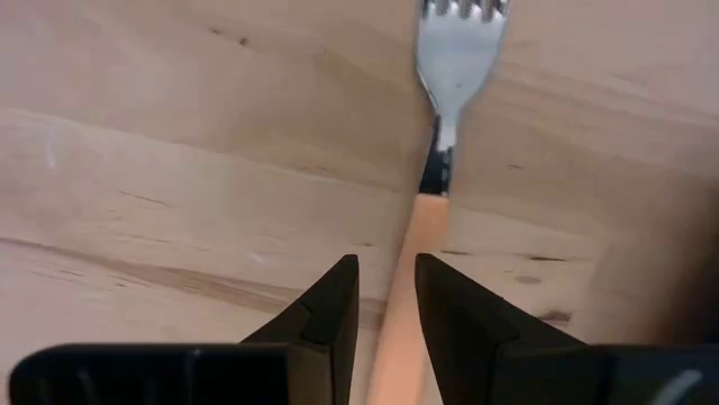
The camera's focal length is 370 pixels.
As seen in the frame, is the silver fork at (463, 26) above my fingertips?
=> yes
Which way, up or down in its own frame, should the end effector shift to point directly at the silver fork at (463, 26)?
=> up
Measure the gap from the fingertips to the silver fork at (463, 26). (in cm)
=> 7.3 cm
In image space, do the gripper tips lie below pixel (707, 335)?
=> no
